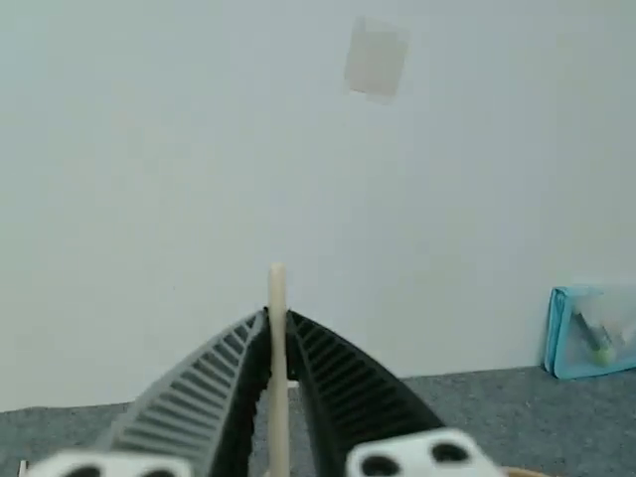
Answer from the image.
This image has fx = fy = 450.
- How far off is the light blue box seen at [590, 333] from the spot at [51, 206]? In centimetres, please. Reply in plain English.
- Straight-line distance, the spot at [51, 206] to the light blue box seen at [590, 333]: 62.7cm.
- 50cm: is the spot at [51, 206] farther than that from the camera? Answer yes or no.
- no
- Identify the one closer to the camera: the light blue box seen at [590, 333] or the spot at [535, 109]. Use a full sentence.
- Of the light blue box seen at [590, 333] and the spot at [535, 109], the shallower in depth is the spot at [535, 109].
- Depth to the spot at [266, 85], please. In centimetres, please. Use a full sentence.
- The distance from the camera to the spot at [266, 85] is 39.4cm.
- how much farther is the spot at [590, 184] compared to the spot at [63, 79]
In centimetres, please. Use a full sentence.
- Along the optical axis, the spot at [590, 184] is offset behind the spot at [63, 79] by 17.7cm.
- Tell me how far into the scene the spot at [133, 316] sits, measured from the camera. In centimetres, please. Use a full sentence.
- In this image, the depth of the spot at [133, 316] is roughly 43.8cm.
